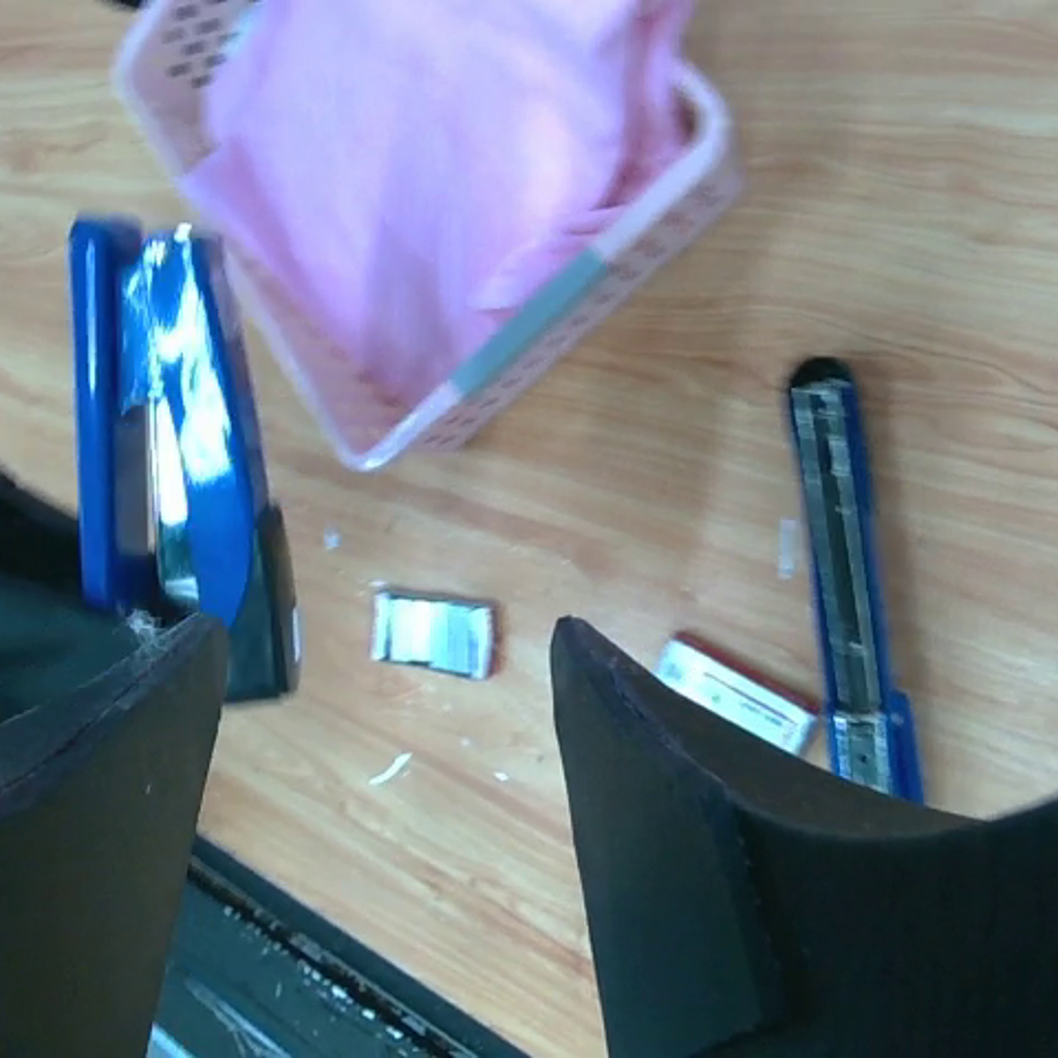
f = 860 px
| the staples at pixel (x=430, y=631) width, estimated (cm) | 4.0 |
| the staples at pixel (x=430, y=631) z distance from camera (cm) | 46.6 |
